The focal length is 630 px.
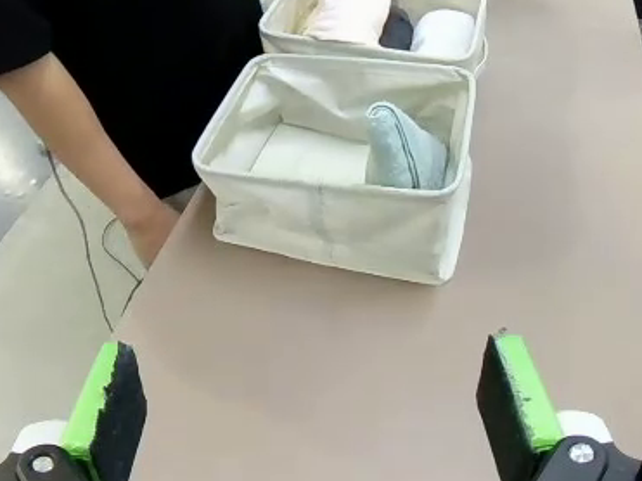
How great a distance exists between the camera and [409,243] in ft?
2.080

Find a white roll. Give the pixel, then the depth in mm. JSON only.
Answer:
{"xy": [445, 33], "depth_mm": 825}

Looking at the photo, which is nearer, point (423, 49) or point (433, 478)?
point (433, 478)

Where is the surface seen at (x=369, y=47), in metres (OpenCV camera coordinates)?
(0.060, -0.233, 0.733)

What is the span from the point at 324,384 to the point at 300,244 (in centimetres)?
15.8

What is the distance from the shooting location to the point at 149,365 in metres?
0.622

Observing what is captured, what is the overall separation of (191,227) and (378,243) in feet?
0.764

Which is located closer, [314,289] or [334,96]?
[314,289]

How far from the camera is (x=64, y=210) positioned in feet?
6.478

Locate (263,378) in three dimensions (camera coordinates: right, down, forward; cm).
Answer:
(-5.6, 13.7, 61.3)

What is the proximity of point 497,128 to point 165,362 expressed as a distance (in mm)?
530

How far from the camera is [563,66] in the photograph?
91.8 centimetres

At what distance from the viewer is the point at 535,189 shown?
75.7 centimetres

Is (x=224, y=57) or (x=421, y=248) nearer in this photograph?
(x=421, y=248)

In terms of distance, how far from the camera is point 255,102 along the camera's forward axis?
77.5cm

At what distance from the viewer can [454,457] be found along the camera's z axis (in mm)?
555

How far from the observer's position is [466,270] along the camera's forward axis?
68.7cm

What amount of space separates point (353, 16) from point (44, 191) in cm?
163.0
